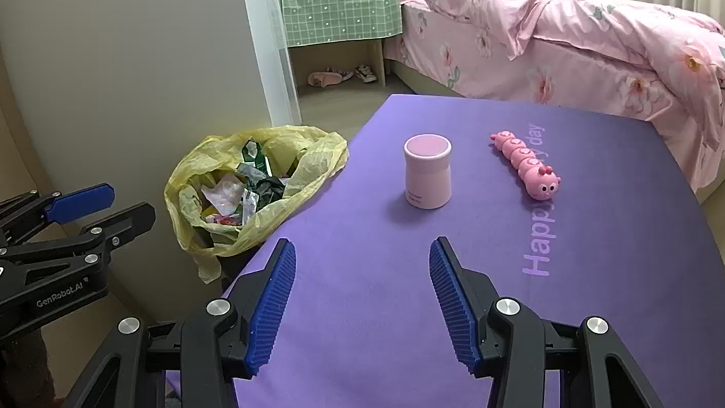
1. If the robot shifts sideways to the camera's right, does it go toward or away from the pink caterpillar toy? Format: JSON
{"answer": "toward"}
2. After a horizontal flip of the picture, would the pink cup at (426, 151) sit further to the right or left than the pink caterpillar toy? Format: JSON
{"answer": "right"}
